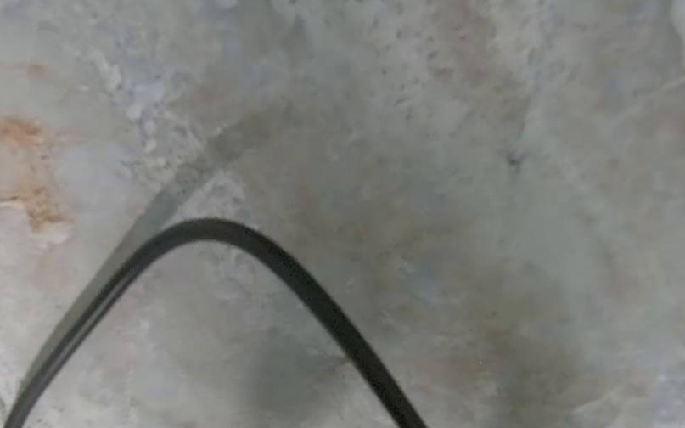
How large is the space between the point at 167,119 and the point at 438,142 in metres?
0.047

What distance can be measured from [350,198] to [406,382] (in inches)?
1.24

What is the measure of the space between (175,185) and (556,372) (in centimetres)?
7.2

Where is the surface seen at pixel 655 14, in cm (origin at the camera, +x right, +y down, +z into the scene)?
(4.4, -2.5, 8.8)

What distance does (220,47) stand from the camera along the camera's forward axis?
0.328 feet

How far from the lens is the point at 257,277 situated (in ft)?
0.335

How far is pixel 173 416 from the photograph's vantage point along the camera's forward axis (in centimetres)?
10.8

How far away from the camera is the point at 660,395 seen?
9.1 cm

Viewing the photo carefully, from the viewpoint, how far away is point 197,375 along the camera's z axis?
10.6 cm

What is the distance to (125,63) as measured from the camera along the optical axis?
103 millimetres

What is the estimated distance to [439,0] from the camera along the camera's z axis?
3.67 inches

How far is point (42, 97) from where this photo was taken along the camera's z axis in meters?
0.107

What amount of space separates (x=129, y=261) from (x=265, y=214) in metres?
0.028

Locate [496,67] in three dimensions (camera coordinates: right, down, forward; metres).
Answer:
(0.023, -0.020, 0.092)

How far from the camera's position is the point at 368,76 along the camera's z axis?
0.096m

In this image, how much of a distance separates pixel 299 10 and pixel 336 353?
5.3 centimetres

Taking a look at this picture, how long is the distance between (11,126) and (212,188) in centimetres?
4.1

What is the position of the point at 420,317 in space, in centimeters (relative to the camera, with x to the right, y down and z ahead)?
(1.3, 1.7, 9.7)

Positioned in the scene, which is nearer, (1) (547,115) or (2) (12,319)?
(1) (547,115)
